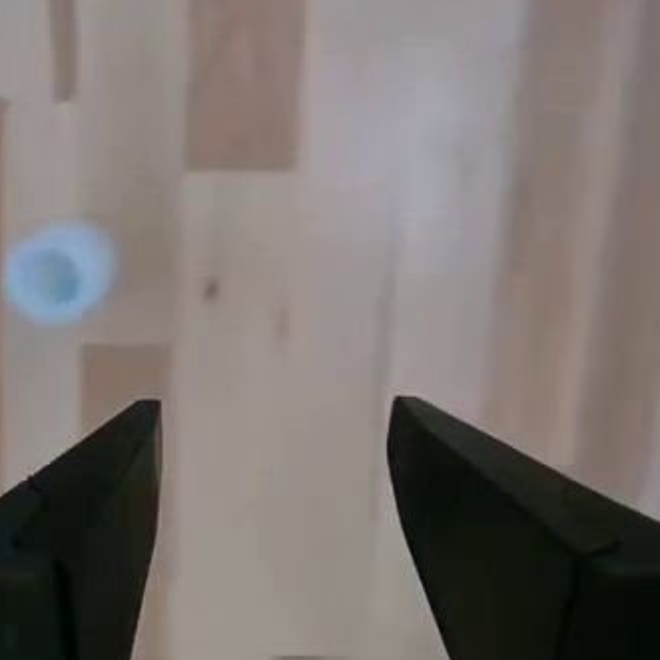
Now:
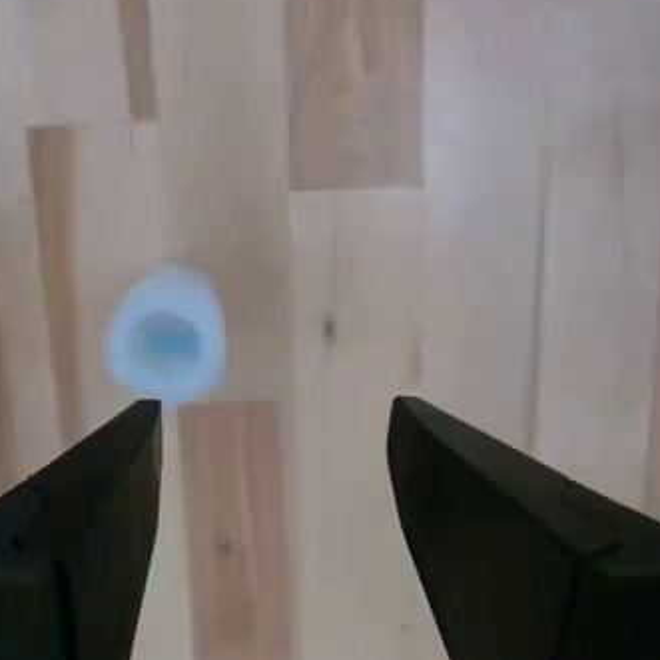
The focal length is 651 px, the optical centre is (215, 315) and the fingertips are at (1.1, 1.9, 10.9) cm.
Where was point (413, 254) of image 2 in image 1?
[287, 229]
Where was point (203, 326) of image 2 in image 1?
[88, 266]
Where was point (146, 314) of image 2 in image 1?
[40, 251]
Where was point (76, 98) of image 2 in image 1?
[9, 78]
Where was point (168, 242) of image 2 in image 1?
[78, 202]
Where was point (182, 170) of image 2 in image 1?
[95, 144]
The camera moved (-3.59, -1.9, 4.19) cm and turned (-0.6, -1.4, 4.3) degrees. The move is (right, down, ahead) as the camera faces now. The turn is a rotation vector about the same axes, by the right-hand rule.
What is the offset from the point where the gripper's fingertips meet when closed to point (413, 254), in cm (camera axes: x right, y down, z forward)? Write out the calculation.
Same point in image 1: (287, 229)
Lens distortion: small
Corrected for the turn = (287, 229) rotated by (0.6, 1.4, -4.3) degrees = (296, 216)
Shift in x = 296 − 413 = -117 px
Pixels from centre = 296 − 215 = 81 px
Depth = (focal length × move right − pixels from centre × move ahead) ÷ shift = (651 × (-3.59) − 81 × 4.19) ÷ (-117) = (-2337.09 − 339.39) ÷ (-117) = -2676.48 ÷ (-117) = 22.9 cm
Right of the camera = (x − centre x) × depth ÷ focal length = (413 − 215) × 22.9 ÷ 651 = 7.0 cm
Down from the camera = (y − centre y) × depth ÷ focal length = (254 − 315) × 22.9 ÷ 651 = -2.1 cm
Offset = (right, down, depth) − fingertips = (7.0, -2.1, 22.9) − (1.1, 1.9, 10.9) = (5.9, -4.0, 12.0) cm
Between the fingers? no
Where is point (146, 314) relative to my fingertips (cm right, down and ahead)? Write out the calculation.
Same point in image 1: (40, 251)
Lens distortion: small
Corrected for the turn = (40, 251) rotated by (0.6, 1.4, -4.3) degrees = (52, 257)
Shift in x = 52 − 146 = -94 px
Pixels from centre = 52 − 215 = -163 px
Depth = (focal length × move right − pixels from centre × move ahead) ÷ shift = (651 × (-3.59) − (-163) × 4.19) ÷ (-94) = (-2337.09 − (-682.97)) ÷ (-94) = -1654.12 ÷ (-94) = 17.6 cm
Right of the camera = (x − centre x) × depth ÷ focal length = (146 − 215) × 17.6 ÷ 651 = -1.9 cm
Down from the camera = (y − centre y) × depth ÷ focal length = (314 − 315) × 17.6 ÷ 651 = 0.0 cm
Offset = (right, down, depth) − fingertips = (-1.9, 0.0, 17.6) − (1.1, 1.9, 10.9) = (-3.0, -1.9, 6.7) cm
Between the fingers? no
